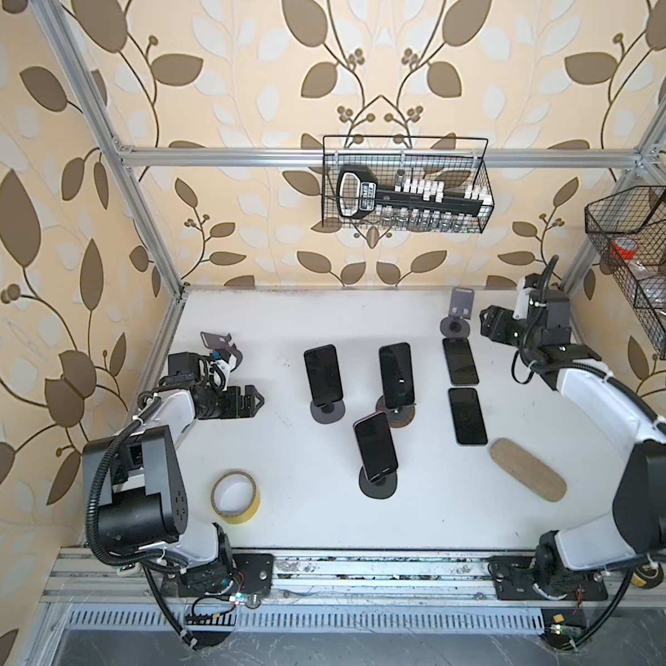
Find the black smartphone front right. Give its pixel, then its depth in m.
(461, 363), 1.058 m
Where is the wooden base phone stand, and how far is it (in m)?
(400, 417), 0.964 m
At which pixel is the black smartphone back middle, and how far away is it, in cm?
(394, 358), 88.0 cm
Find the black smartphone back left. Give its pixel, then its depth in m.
(323, 362), 0.875 m
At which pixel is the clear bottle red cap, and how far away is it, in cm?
(622, 250), 89.4 cm
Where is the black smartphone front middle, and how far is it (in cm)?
(375, 443), 78.4 cm
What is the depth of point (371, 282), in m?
1.253
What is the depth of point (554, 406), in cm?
98.0
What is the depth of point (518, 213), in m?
1.064
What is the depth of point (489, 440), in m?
0.923
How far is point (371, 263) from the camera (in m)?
1.194
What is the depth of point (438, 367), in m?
1.053
